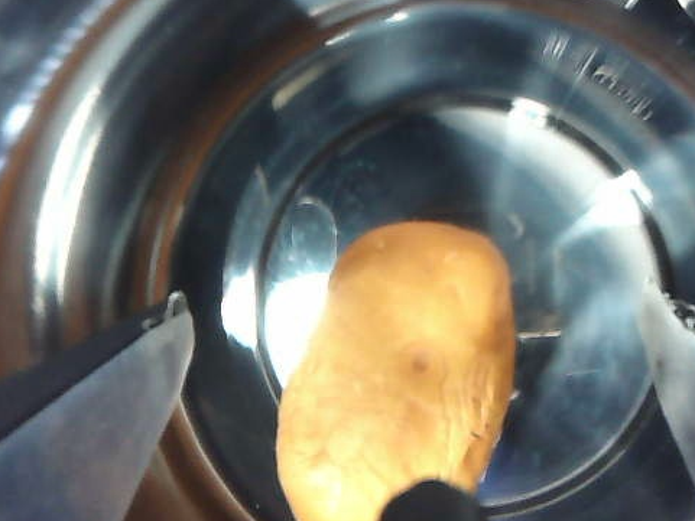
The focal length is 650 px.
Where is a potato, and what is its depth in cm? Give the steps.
Position in the image: (403, 378)
Opposite edges: (289, 378), (513, 378)
Span in pixels = 513 − 289 = 224 px
True span ≈ 5.4 cm
Distance from the camera = focal length × true span / span in pixels = 650 × 5.4 / 224 = 15.7 cm
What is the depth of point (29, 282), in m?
0.154
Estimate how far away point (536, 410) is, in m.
0.212
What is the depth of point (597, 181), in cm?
22.7
